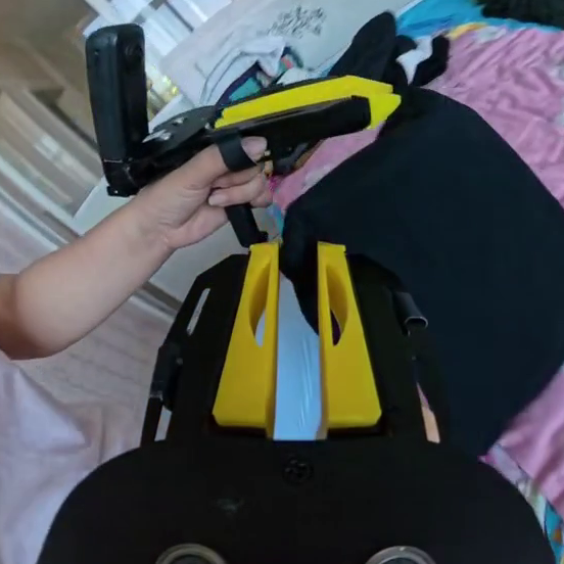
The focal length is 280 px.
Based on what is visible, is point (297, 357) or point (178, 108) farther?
point (178, 108)

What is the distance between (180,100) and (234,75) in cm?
45.4

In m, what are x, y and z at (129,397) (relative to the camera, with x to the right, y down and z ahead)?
(-0.610, 0.476, 1.019)

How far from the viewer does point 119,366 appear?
3.524 feet

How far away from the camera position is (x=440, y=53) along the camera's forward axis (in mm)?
495

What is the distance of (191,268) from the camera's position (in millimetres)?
1478

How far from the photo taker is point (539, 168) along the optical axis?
10.18 inches

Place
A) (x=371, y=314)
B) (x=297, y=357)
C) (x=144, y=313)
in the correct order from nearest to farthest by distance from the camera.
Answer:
(x=371, y=314) < (x=297, y=357) < (x=144, y=313)

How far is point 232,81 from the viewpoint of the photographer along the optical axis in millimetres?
638

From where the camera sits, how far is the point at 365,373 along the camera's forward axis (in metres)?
0.069

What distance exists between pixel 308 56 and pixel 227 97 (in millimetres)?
475

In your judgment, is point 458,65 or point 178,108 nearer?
point 458,65

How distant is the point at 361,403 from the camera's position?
0.064 meters

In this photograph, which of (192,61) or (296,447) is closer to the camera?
(296,447)

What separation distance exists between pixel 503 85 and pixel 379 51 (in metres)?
0.308

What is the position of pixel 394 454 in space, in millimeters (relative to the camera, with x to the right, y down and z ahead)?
(22, 35, 49)

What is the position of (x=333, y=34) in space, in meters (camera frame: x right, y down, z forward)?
(0.190, -0.947, 0.822)

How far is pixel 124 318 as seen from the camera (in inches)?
49.23

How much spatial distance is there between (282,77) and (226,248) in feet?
3.106

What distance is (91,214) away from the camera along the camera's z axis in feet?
3.743

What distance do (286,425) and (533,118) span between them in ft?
1.911

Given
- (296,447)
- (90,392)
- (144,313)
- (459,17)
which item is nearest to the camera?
(296,447)

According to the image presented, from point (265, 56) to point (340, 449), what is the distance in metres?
0.813
